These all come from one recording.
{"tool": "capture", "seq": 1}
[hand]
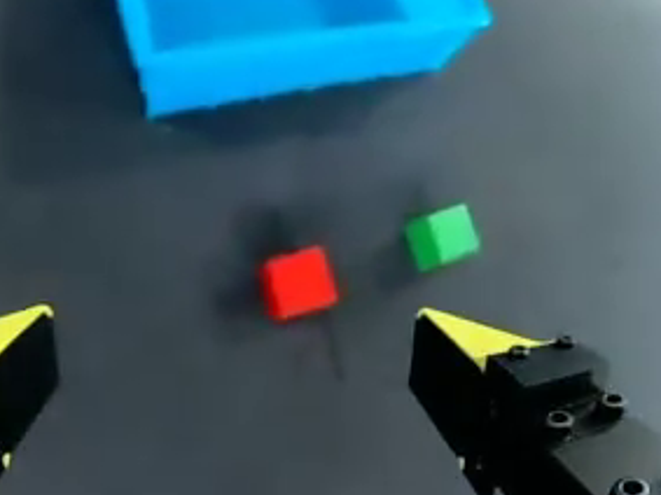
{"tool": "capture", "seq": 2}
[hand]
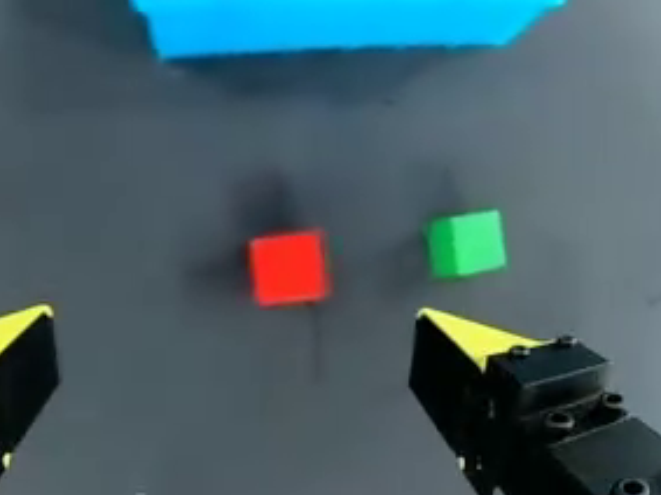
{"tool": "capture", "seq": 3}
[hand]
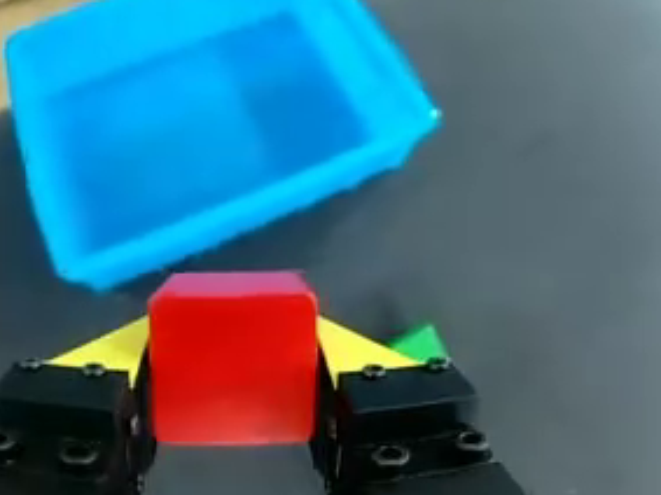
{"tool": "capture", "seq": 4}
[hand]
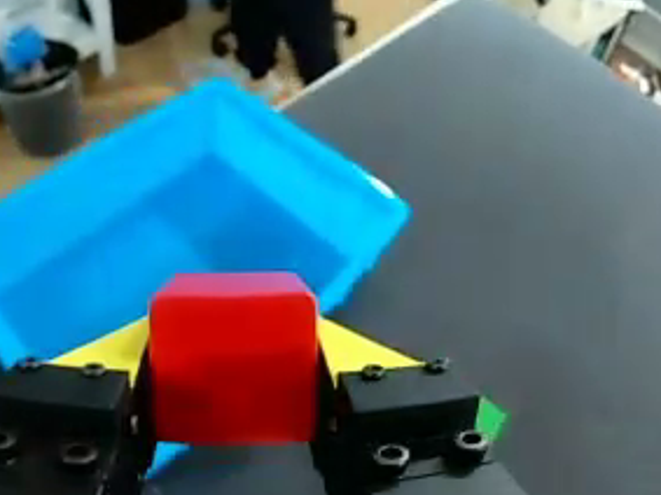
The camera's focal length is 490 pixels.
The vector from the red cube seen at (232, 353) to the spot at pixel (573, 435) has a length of 12.6 inches.
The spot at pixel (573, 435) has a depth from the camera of 12.2 inches.
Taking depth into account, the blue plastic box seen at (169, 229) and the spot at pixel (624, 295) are 15.4 inches apart.
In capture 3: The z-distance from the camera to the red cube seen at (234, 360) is 3.7 inches.
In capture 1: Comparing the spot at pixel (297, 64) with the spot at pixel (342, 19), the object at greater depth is the spot at pixel (342, 19).
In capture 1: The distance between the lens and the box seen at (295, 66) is 10.7 inches.
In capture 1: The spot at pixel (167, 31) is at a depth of 11.3 inches.
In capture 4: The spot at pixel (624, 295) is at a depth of 15.4 inches.
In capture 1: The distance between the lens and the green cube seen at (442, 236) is 11.5 inches.
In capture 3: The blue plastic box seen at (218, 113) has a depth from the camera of 13.0 inches.
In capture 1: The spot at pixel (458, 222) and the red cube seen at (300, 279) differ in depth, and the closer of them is the red cube seen at (300, 279).
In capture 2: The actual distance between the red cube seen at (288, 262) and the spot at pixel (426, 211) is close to 3.6 inches.
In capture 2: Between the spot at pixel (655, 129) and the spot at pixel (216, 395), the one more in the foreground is the spot at pixel (216, 395).
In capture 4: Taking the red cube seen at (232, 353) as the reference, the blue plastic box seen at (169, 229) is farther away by 9.5 inches.
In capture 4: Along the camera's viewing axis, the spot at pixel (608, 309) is 15.0 inches out.
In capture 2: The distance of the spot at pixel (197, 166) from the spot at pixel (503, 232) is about 7.2 inches.
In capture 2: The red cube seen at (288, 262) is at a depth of 8.9 inches.
